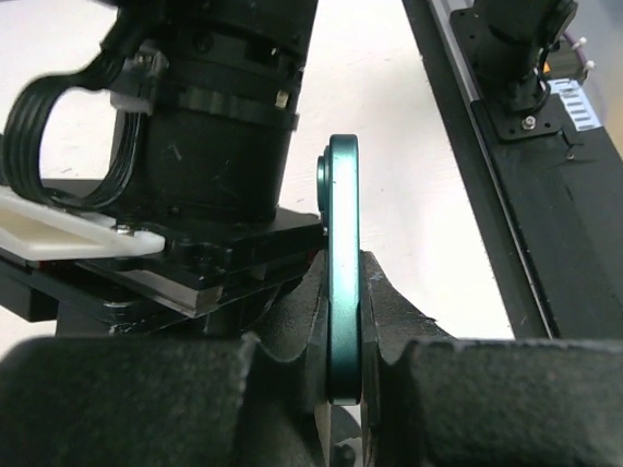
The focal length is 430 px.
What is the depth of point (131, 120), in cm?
12.3
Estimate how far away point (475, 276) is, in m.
0.40
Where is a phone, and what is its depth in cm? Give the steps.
Location: (344, 260)
Opposite edges: (337, 134), (342, 404)
Size in pixels = √((342 − 337)² + (404 − 134)²) = 270 px
Actual size ≈ 6.7 cm
Depth = focal length × actual size / size in pixels = 430 × 6.7 / 270 = 10.7 cm
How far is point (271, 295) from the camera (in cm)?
16.4
